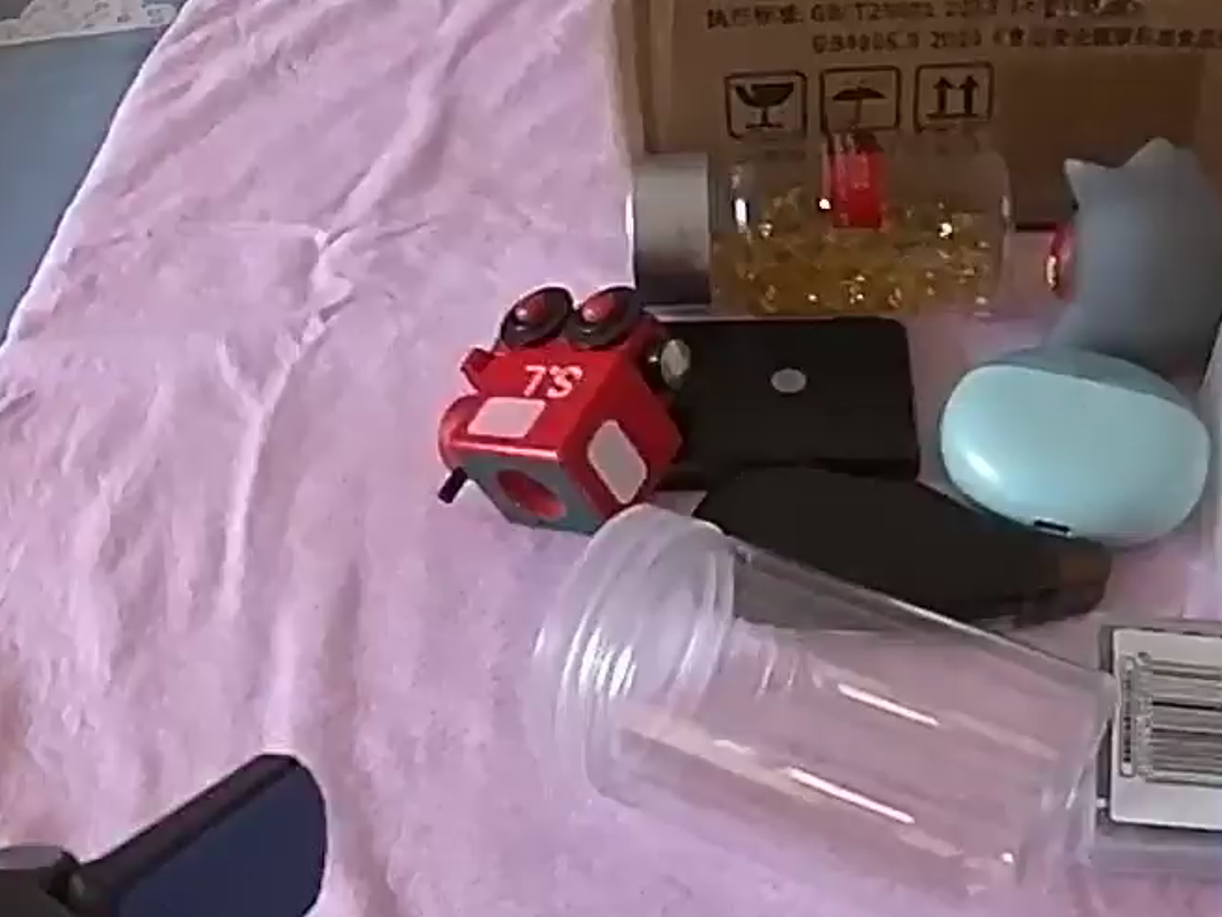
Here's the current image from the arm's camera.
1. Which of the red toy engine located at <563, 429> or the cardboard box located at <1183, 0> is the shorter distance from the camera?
red toy engine
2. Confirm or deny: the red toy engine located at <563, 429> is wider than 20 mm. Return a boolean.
True
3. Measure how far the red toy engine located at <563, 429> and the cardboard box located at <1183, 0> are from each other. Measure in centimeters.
18.8
